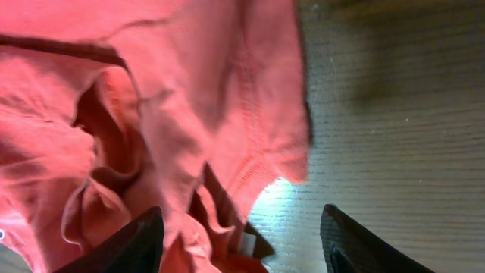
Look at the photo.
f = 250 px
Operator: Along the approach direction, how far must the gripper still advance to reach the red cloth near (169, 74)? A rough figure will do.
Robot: About 5 cm.
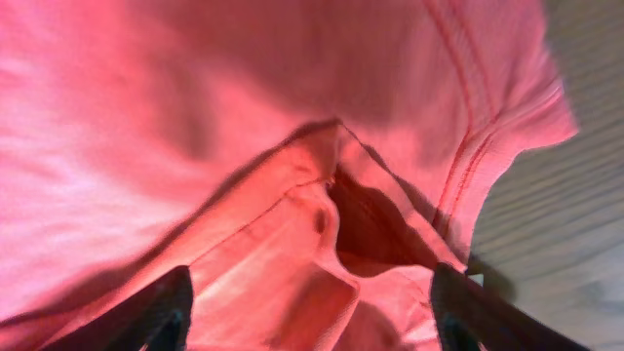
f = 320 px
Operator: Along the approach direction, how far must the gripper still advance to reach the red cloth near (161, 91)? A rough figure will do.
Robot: About 4 cm.
